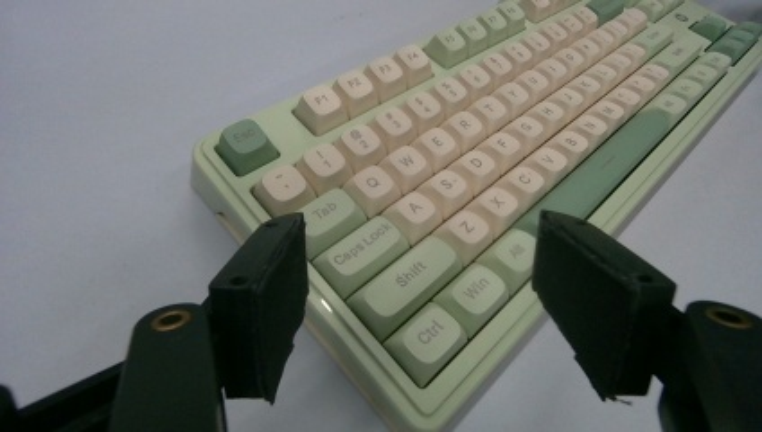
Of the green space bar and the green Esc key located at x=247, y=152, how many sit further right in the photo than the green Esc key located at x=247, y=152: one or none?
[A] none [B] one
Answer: [B]
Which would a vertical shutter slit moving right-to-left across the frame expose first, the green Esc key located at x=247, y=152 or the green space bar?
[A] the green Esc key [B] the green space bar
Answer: [B]
